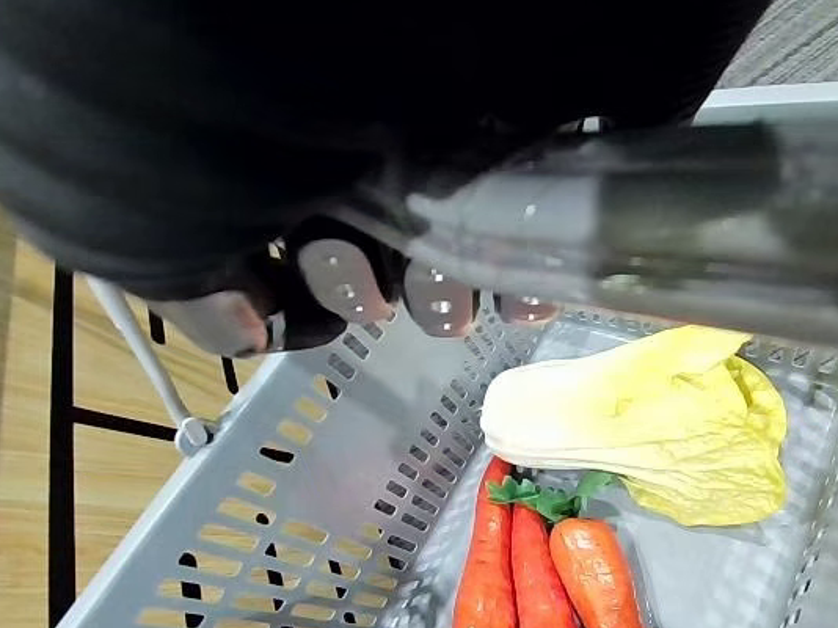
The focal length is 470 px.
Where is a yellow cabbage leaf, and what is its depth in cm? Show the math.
Position in the image: (656, 424)
Opposite edges: (633, 341), (633, 500)
Span in pixels = 500 - 341 = 159 px
Real span ≈ 8.8 cm
Distance = focal length × real span / span in pixels = 470 × 8.8 / 159 = 26.0 cm
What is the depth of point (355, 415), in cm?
25.8
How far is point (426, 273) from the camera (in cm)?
7.7
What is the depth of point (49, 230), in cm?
6.2
